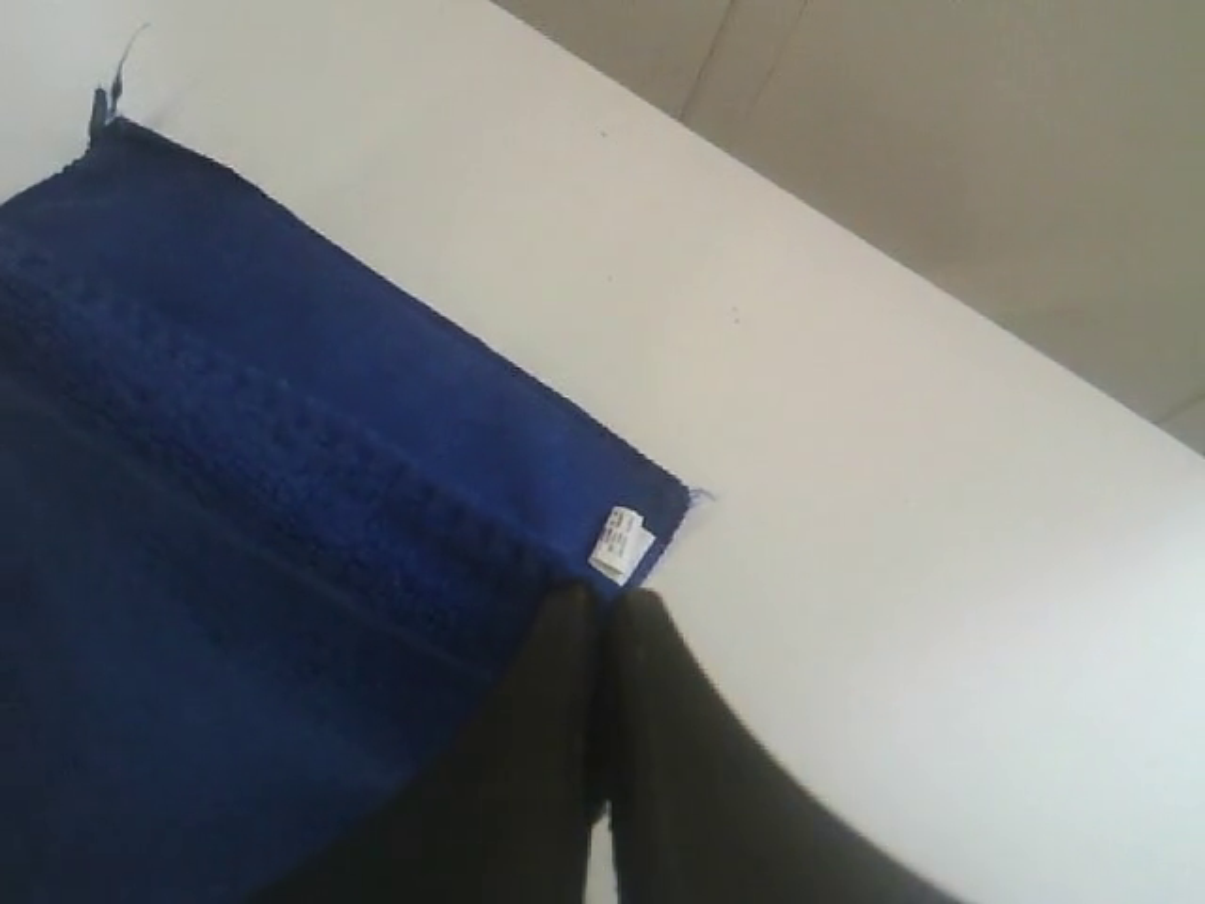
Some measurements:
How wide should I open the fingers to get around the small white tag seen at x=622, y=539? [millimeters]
Side to side, the width of the small white tag seen at x=622, y=539 is about 19 millimeters.
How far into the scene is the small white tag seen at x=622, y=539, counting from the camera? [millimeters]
Looking through the camera, the small white tag seen at x=622, y=539 is about 364 millimeters away.
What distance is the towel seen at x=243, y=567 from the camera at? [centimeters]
Measured from the camera, the towel seen at x=243, y=567 is 31.4 centimeters away.
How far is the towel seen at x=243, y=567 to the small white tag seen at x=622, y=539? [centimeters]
The Euclidean distance from the towel seen at x=243, y=567 to the small white tag seen at x=622, y=539 measures 13.8 centimeters.
